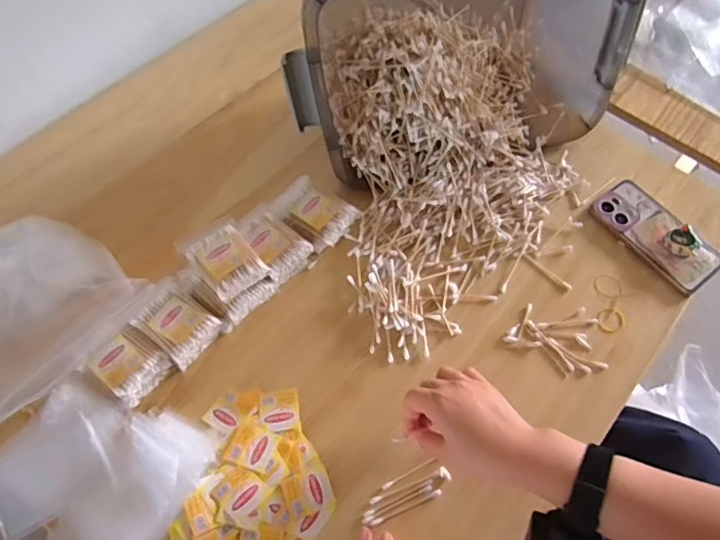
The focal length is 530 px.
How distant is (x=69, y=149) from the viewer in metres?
0.77

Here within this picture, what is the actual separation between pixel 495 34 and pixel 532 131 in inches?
5.90

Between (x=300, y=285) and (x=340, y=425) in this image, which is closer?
(x=340, y=425)

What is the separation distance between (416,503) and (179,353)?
279 millimetres

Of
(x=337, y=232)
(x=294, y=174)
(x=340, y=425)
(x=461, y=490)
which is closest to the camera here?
(x=461, y=490)

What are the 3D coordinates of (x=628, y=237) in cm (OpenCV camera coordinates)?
(33.0, -4.1, 61.3)

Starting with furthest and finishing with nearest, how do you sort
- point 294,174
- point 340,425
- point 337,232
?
point 294,174
point 337,232
point 340,425

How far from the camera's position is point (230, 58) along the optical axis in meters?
0.81

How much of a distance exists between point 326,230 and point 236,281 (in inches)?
4.56

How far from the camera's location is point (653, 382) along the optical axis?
1045mm

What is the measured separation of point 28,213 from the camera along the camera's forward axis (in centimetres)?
70.8

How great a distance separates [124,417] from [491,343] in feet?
1.25

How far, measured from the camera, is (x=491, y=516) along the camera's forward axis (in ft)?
1.54

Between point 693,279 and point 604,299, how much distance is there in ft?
0.36

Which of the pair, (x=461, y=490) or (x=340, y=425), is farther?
(x=340, y=425)

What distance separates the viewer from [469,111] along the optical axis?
66.1 centimetres

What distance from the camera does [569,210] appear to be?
2.108 ft

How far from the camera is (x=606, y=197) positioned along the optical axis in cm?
64.8

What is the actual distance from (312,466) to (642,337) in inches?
15.08

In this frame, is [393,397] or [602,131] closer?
[393,397]

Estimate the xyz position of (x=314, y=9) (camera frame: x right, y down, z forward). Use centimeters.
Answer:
(-3.7, -23.1, 50.3)

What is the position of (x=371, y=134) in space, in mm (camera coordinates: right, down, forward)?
(17, -162, 659)

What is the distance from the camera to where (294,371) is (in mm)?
569
